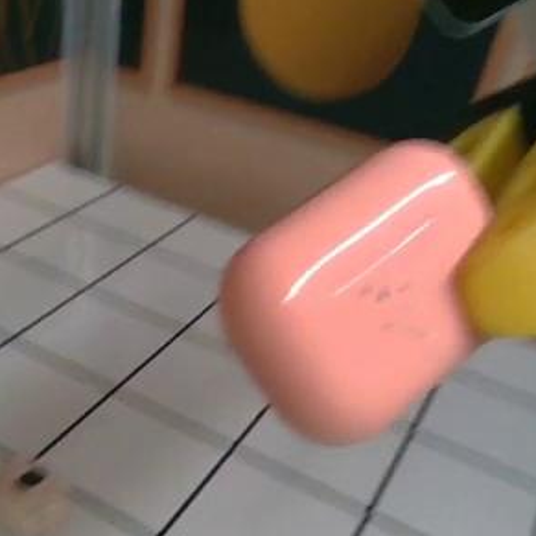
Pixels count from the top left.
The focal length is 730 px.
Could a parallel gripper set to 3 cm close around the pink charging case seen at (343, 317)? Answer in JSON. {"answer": false}
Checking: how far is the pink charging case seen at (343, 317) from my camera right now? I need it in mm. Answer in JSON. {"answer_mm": 130}
